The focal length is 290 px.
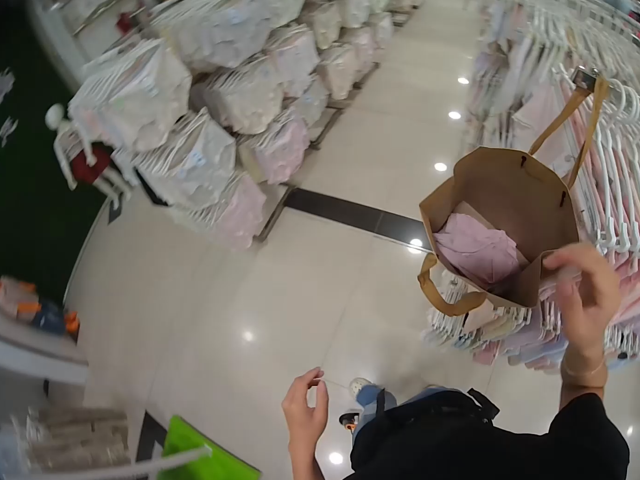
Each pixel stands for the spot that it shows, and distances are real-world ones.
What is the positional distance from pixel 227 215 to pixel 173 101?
59.1cm

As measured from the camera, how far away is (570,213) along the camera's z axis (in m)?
0.215

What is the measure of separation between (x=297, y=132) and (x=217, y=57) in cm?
60.3

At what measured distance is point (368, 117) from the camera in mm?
1832

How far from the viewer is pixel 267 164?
1252 millimetres

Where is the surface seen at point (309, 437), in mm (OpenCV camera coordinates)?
(-25, 265, 319)

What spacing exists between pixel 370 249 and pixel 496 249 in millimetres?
1042

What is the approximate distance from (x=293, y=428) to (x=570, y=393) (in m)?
0.385

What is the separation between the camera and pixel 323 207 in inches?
63.81

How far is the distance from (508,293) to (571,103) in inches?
12.54

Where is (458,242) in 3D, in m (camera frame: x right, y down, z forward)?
(0.230, 0.004, 0.437)

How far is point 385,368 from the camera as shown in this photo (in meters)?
1.215

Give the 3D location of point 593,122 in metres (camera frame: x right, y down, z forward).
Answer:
(0.250, -0.116, 0.156)

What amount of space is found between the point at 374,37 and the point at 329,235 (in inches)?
55.75

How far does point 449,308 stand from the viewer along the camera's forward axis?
338 mm

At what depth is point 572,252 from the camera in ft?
0.483

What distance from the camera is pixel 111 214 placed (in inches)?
76.08

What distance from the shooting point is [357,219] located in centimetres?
154.4
